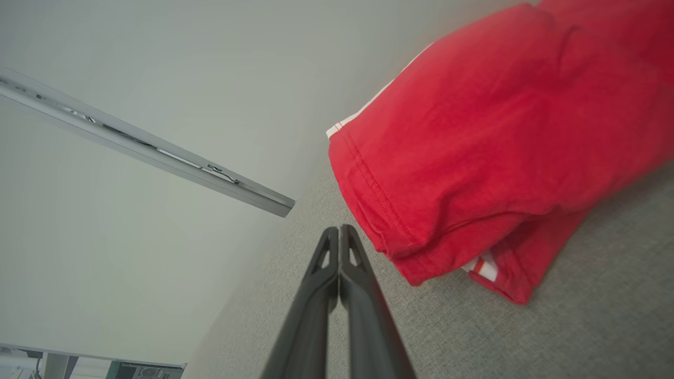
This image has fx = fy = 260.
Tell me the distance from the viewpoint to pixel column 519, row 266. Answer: Depth: 0.135 m.
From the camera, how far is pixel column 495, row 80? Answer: Close to 0.134 m.
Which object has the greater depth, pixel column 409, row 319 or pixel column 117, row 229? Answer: pixel column 117, row 229
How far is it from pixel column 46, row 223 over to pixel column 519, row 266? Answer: Around 1.026 m.
